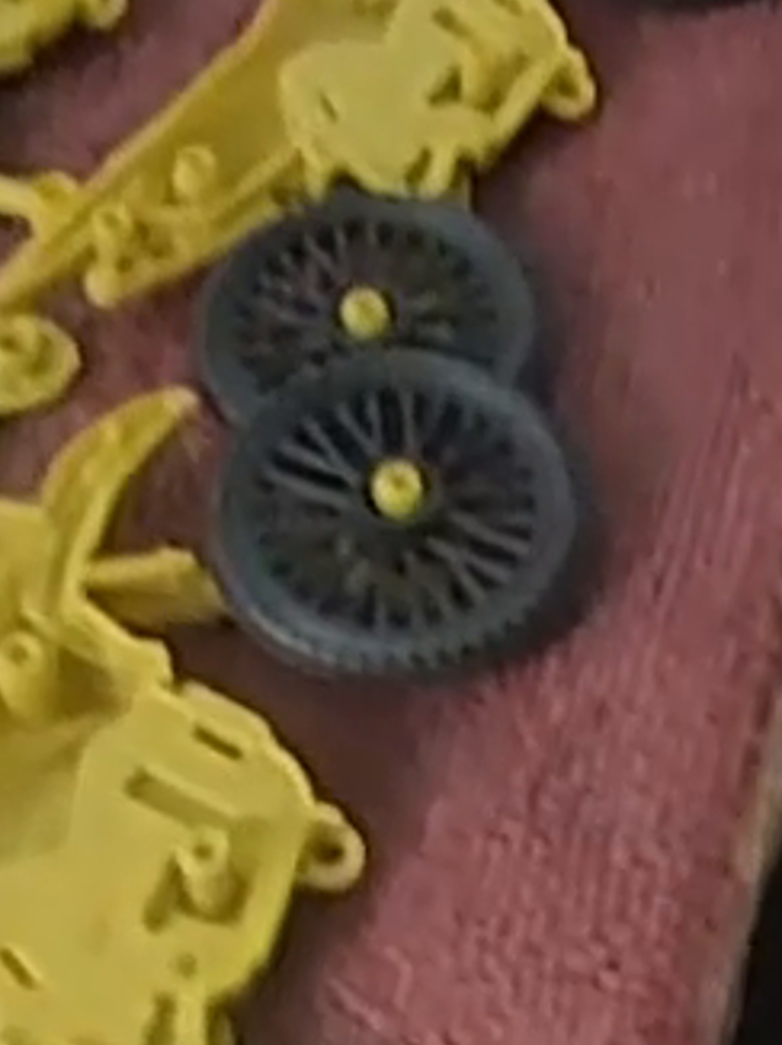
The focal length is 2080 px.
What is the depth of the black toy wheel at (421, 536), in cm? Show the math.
Opposite edges: (211, 516), (586, 516)
Physical span ≈ 3.9 cm
Apparent span = 586 - 211 = 375 px
Distance = focal length * physical span / apparent span = 2080 * 3.9 / 375 = 21.6 cm
